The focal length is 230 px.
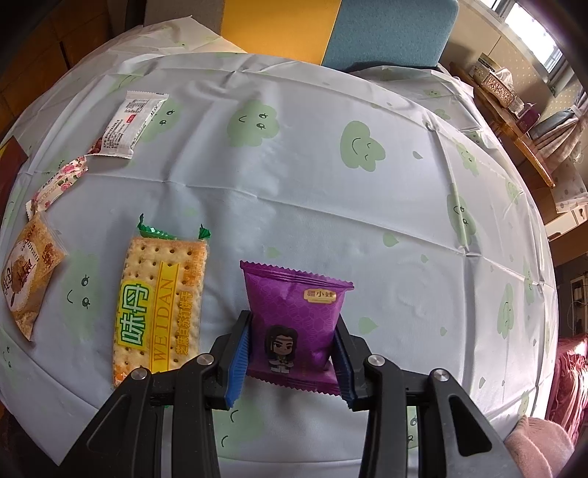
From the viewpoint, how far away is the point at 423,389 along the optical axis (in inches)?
2.46

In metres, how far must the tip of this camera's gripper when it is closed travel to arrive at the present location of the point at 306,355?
0.04

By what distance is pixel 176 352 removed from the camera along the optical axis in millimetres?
92

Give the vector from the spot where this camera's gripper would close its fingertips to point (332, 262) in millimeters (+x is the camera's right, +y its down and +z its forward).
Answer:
(26, -33, 10)

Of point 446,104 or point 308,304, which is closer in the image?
point 308,304

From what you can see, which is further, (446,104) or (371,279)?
(446,104)

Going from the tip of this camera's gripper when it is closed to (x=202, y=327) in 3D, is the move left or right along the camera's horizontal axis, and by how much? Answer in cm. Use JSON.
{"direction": "left", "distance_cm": 4.9}

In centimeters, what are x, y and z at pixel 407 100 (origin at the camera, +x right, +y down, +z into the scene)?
(16.7, -22.1, 23.0)

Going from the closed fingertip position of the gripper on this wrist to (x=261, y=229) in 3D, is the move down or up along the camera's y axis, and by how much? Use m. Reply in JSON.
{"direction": "up", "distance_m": 0.053}

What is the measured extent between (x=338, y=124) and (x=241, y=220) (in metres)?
0.14

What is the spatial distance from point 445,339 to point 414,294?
0.05 m

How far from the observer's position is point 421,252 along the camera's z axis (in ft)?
0.51

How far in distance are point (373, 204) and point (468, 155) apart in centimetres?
22.4

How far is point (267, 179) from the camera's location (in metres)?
0.15

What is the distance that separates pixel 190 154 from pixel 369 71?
0.70 m

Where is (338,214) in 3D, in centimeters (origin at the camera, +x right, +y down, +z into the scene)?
(3.4, -2.9, 15.1)

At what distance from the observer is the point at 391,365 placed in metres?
0.07

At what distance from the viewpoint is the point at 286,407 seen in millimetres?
106

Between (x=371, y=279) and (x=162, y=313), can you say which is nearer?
(x=162, y=313)

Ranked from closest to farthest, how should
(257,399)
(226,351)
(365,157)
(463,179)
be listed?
(226,351)
(257,399)
(365,157)
(463,179)

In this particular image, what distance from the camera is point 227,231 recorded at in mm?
134

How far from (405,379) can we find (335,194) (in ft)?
0.42

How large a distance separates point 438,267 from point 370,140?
130 millimetres

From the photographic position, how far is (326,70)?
0.719ft

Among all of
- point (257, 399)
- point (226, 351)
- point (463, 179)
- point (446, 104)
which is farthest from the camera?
point (446, 104)

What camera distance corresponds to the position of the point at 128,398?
5.1 centimetres

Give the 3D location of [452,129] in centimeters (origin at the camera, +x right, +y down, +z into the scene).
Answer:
(24.9, -19.4, 23.5)
